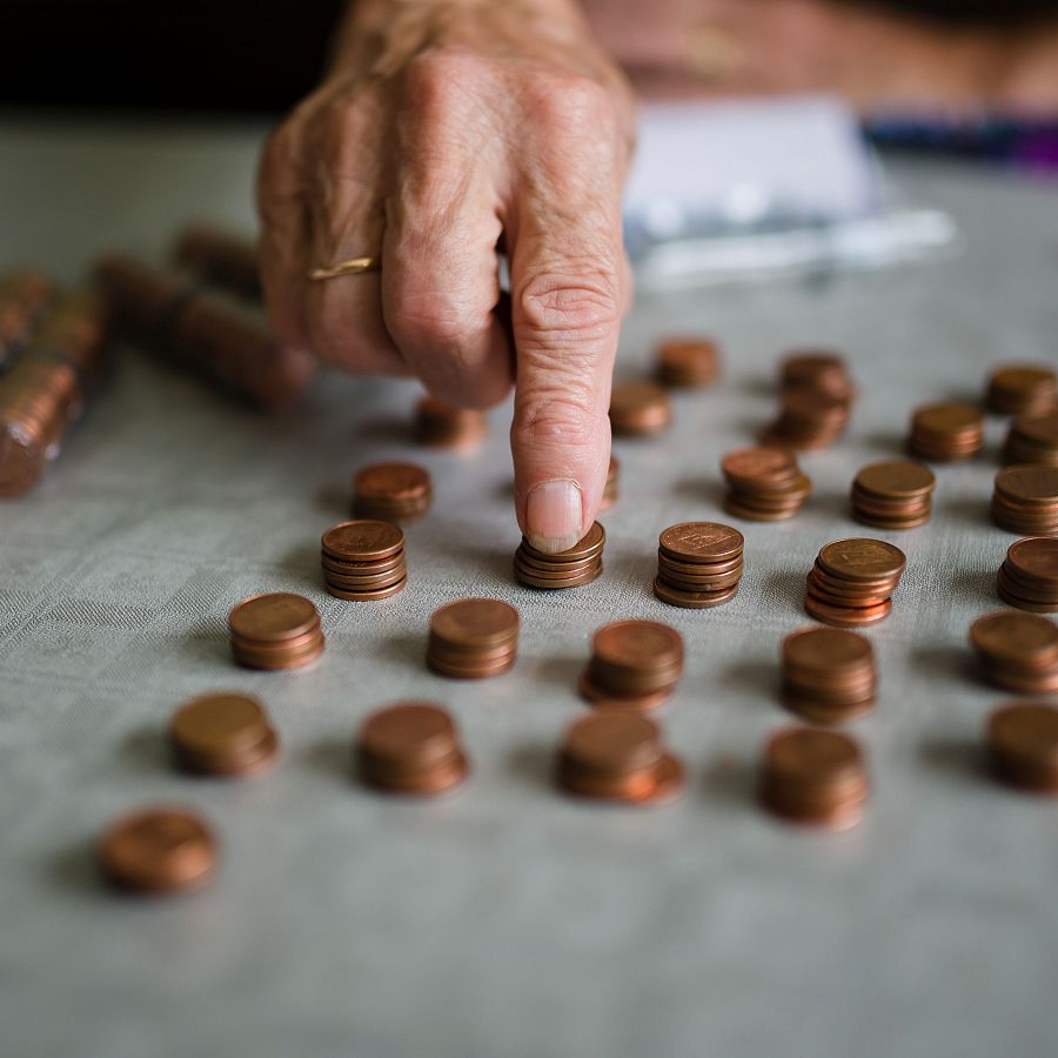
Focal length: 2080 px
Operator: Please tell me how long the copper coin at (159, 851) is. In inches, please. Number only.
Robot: 0.8
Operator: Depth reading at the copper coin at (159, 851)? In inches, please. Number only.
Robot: 13.3
